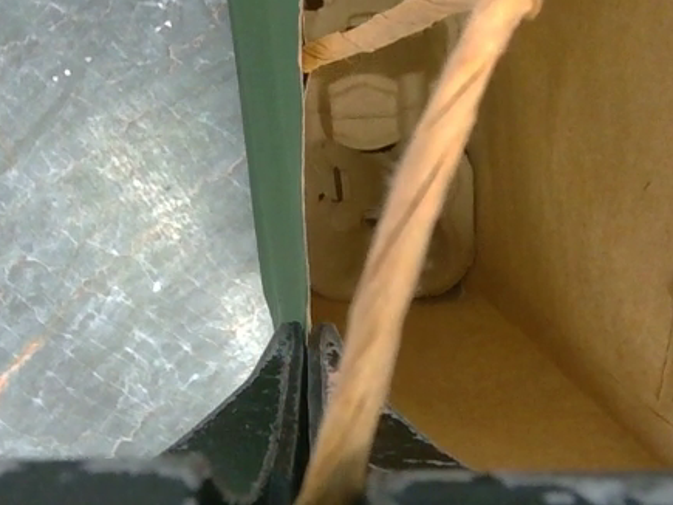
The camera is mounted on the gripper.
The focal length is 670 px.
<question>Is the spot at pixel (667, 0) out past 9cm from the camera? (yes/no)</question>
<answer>yes</answer>
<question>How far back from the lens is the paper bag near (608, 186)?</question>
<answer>23.2cm</answer>
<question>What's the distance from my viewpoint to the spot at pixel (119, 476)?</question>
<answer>3.4cm</answer>
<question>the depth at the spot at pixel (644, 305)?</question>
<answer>22.2cm</answer>
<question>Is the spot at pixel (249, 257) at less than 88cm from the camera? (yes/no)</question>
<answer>yes</answer>
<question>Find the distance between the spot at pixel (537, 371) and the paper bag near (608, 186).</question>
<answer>8.7cm</answer>
